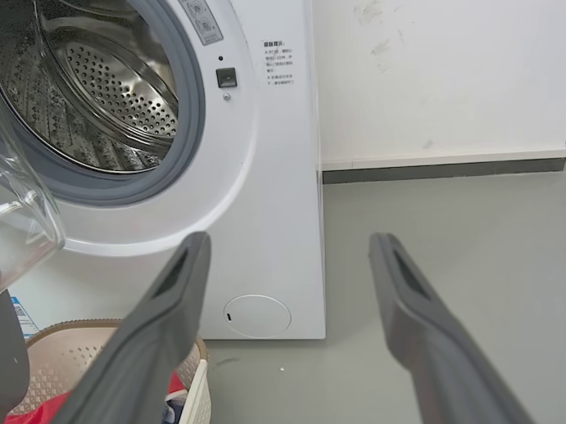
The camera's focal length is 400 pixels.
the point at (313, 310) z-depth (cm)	65.6
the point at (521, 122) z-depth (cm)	105.5
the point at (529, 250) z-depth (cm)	87.3
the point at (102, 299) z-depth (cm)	67.7
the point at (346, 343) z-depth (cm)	72.2
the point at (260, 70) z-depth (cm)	44.7
